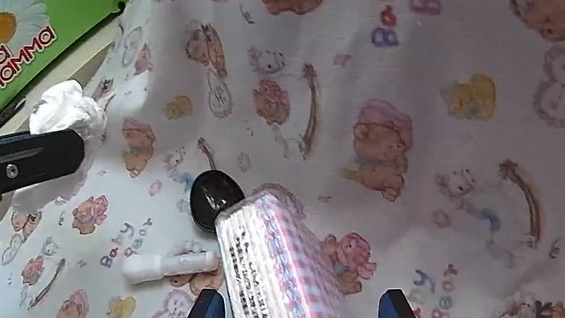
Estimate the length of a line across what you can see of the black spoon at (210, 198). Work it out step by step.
Physical span ≈ 3.0 cm
Endpoints: (192, 218), (230, 177)
Apparent span = √((230 - 192)² + (218 - 177)²) = 56 px
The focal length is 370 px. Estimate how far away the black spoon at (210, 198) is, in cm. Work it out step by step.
Depth = focal length · physical span / apparent span = 370 · 3.0 / 56 = 19.8 cm
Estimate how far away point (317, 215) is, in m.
0.179
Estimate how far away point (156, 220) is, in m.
0.201
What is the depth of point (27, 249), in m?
0.209
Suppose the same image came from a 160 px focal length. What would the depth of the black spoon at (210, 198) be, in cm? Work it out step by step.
Depth = focal length · physical span / apparent span = 160 · 3.0 / 56 = 8.6 cm
